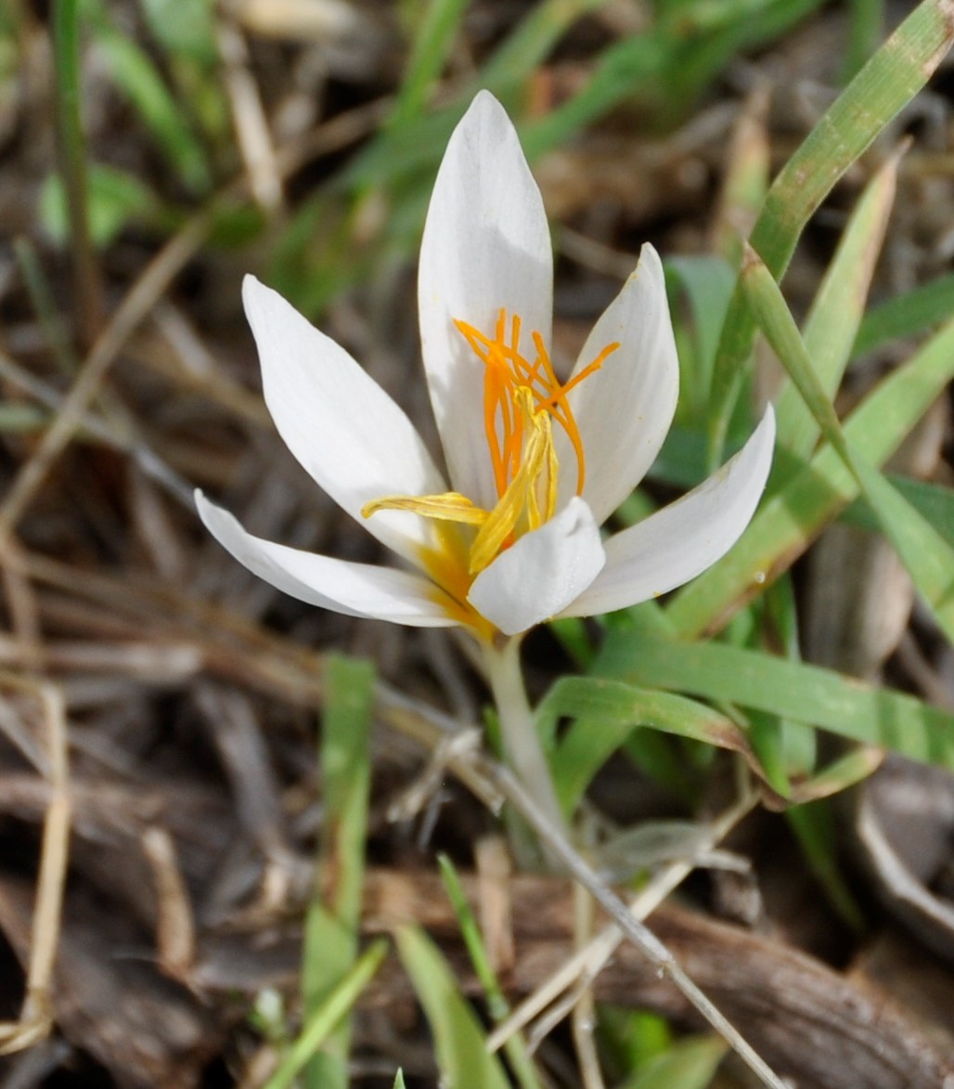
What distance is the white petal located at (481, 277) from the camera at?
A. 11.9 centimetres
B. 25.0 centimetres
A
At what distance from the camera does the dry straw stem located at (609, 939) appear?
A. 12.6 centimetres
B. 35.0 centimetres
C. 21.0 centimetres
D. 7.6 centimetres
A
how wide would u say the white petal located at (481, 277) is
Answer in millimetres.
8 millimetres
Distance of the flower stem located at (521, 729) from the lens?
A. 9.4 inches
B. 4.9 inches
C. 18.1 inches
B
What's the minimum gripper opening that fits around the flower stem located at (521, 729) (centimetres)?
0.2 centimetres
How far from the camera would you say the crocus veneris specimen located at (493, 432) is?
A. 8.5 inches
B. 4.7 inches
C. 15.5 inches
B
